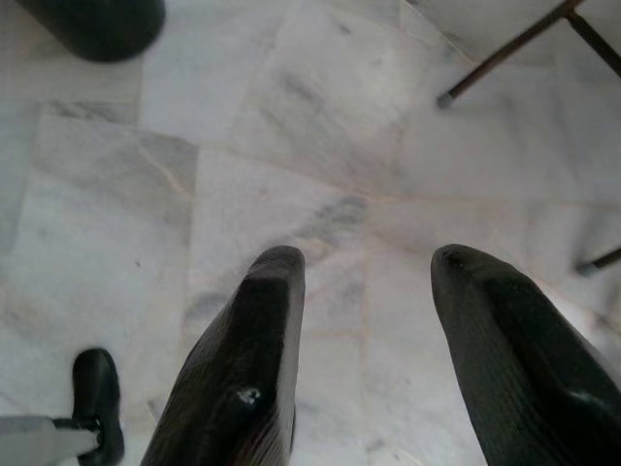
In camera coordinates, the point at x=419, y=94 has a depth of 81.1 centimeters.
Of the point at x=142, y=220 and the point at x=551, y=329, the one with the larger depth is the point at x=142, y=220.
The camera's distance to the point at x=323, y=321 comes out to 69.8 centimeters.
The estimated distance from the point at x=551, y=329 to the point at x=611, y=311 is 90.2 centimeters.
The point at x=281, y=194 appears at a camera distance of 73.8 centimeters.
